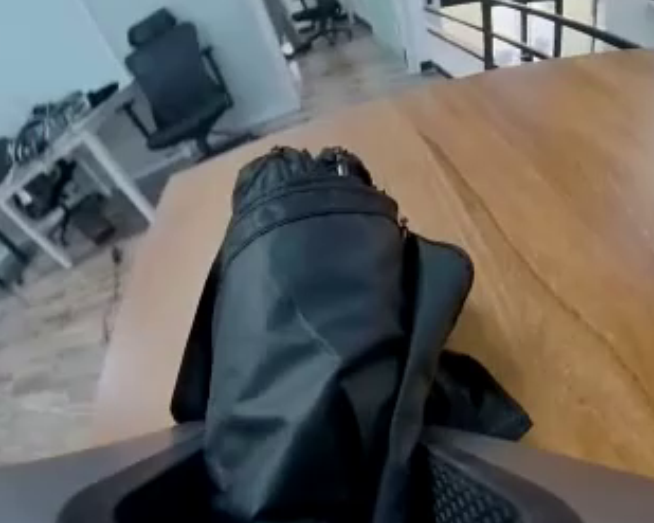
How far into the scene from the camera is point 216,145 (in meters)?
2.172

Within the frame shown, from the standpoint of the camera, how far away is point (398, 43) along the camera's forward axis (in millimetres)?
2131

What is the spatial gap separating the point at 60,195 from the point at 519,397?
10.144 feet

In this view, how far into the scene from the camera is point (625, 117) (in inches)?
7.36

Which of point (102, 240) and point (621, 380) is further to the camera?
point (102, 240)

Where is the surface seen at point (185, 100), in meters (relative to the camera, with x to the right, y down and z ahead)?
(-0.903, -1.019, 1.831)

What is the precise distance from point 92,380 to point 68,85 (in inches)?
84.80

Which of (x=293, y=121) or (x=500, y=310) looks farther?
(x=293, y=121)

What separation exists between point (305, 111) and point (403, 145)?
7.343ft

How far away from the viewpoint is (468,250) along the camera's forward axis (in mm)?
164

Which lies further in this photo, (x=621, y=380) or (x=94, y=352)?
(x=94, y=352)

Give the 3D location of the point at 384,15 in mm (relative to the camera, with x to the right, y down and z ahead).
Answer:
(449, -1996, 2215)

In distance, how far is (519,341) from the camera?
12.7cm

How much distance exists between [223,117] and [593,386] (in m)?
2.657

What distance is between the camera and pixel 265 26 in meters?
1.889

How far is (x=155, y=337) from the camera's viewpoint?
200 millimetres

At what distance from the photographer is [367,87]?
218.5cm
